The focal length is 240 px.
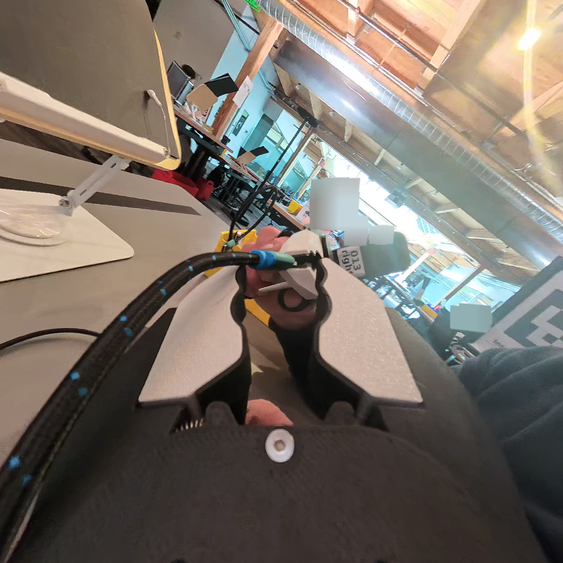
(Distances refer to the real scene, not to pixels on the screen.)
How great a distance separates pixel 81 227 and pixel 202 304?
1.354 feet

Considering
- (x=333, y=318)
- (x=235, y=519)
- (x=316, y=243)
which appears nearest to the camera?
(x=235, y=519)

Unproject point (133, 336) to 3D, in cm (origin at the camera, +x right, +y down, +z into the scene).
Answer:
(-4.3, 1.6, 6.8)

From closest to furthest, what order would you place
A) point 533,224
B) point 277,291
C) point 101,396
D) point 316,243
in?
point 101,396, point 316,243, point 277,291, point 533,224

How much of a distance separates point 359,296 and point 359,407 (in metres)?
0.045

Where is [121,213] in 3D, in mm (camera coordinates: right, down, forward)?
(-332, -140, 490)

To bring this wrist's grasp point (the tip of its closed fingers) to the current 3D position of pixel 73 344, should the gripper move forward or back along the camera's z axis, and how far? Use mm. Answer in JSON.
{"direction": "forward", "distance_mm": 96}

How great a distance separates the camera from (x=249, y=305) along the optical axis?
49.6 cm

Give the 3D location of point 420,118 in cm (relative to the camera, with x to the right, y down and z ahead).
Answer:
(190.9, -223.8, 324.0)

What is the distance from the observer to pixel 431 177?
3.944 metres

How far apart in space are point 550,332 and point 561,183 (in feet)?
13.484

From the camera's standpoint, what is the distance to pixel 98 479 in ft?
0.155

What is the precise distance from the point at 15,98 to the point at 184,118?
236.7cm

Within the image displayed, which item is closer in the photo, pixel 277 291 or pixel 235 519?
pixel 235 519

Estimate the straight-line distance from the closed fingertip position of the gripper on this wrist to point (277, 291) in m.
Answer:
0.116

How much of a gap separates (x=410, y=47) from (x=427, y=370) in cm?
433.8

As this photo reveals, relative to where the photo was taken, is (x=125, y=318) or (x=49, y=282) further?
(x=49, y=282)

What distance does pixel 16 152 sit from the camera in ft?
1.412

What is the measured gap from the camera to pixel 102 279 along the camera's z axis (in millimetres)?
326

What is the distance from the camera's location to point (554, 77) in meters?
2.444

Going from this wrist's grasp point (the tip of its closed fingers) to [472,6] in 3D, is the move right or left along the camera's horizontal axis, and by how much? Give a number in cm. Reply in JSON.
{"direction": "right", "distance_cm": 178.2}

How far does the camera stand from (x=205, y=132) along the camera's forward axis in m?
2.389

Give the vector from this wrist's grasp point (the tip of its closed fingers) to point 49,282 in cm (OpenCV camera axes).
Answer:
(-27.0, 1.1, 13.2)

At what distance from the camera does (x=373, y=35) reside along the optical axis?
334.2 cm

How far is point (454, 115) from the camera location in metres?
3.358

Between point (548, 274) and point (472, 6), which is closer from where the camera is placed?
point (548, 274)

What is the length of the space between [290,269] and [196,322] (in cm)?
8.8
